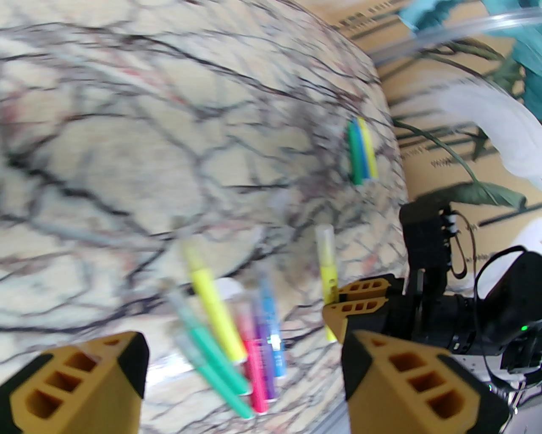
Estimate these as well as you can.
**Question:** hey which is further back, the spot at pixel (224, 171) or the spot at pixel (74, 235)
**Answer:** The spot at pixel (224, 171).

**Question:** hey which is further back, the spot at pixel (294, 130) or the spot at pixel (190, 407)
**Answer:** The spot at pixel (294, 130).

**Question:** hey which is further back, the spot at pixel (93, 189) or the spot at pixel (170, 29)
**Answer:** The spot at pixel (170, 29).

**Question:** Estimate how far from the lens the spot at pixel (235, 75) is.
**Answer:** 285 millimeters.

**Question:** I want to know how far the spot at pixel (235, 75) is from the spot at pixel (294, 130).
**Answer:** 103 millimeters.

